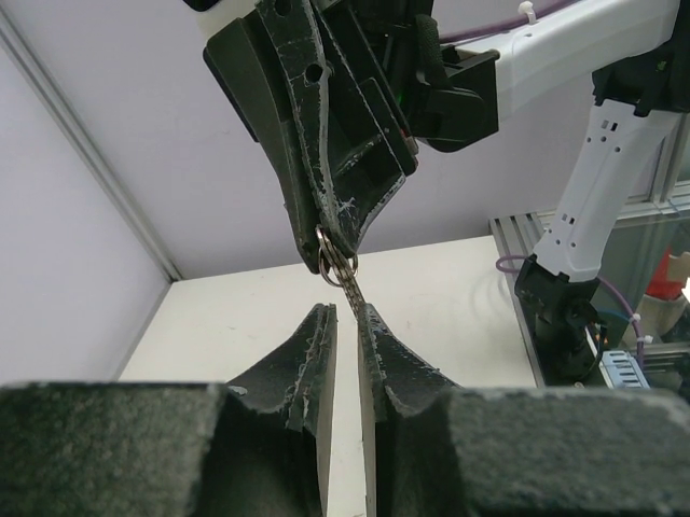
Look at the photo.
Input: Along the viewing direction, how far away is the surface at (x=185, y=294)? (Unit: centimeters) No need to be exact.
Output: about 92 cm
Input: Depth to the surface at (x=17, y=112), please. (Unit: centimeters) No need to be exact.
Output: about 69 cm
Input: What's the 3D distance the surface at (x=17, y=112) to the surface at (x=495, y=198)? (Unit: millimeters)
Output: about 846 mm
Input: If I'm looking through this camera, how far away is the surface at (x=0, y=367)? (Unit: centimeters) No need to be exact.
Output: about 60 cm
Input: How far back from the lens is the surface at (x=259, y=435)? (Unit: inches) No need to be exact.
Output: about 2 in
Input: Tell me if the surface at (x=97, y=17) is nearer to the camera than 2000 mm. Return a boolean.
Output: true
